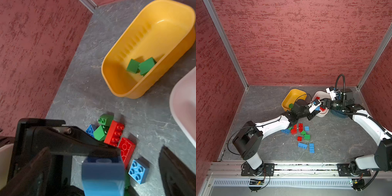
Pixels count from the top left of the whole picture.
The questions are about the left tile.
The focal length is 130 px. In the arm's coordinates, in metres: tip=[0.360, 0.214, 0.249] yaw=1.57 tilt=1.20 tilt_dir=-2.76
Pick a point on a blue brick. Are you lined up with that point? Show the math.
Blue brick: at (102, 177)
Spot straight below the gripper: (117, 157)
Gap right in the image ~ -0.004 m
Gap up in the image ~ -0.012 m
Image right, in the arm's axes = (cos(yaw), sin(yaw)) = (cos(1.57), sin(1.57)) = (0.001, 1.000)
Image up, in the arm's axes = (-sin(yaw), cos(yaw)) = (-1.000, 0.001)
Move = gap right * image right + gap up * image up = -0.004 * (0.001, 1.000) + (-0.012) * (-1.000, 0.001) = (0.012, -0.004) m
New position = tip + move = (0.360, 0.214) + (0.012, -0.004) = (0.372, 0.210) m
Length of the move = sqrt(0.012**2 + (-0.004)**2) = 0.013 m
Lined up (within 0.02 m)? 0.013 < 0.02, so yes
